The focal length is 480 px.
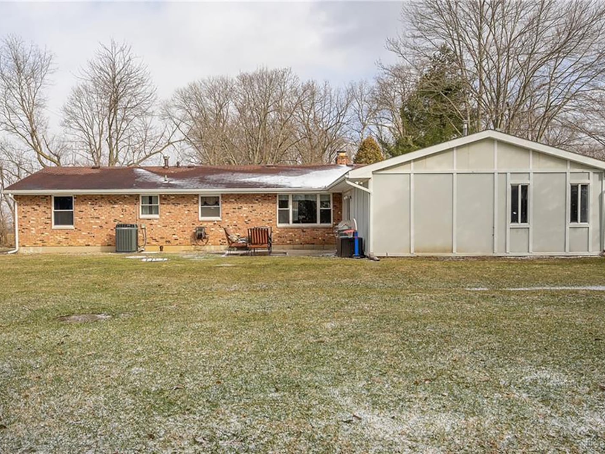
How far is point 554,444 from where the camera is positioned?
2.91 metres

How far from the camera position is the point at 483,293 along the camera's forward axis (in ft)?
27.3

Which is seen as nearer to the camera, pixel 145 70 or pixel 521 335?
pixel 521 335

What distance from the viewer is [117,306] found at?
24.3ft

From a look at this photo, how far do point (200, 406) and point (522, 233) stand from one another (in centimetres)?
1308

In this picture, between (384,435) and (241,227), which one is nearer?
(384,435)

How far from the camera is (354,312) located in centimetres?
680

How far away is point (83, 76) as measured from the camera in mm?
33043

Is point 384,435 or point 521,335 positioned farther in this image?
point 521,335

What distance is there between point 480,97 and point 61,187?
21.6m

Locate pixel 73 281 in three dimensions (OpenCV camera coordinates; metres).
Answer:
(-4.76, 1.14, 10.09)

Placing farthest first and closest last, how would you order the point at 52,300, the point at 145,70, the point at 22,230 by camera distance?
the point at 145,70, the point at 22,230, the point at 52,300

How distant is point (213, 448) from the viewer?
292 centimetres

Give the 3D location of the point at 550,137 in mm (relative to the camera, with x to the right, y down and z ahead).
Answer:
(16642, -6019, 32387)

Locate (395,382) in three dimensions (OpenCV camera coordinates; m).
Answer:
(0.77, 1.28, 3.99)

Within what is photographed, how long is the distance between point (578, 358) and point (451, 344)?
1152 millimetres

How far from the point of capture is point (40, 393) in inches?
151

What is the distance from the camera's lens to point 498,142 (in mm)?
14268

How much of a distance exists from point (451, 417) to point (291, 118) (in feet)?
111

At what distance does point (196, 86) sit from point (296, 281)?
1203 inches

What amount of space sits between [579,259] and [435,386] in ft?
38.9

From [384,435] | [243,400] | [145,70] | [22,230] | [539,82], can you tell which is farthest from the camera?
[145,70]

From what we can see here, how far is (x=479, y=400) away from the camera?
3.58 metres
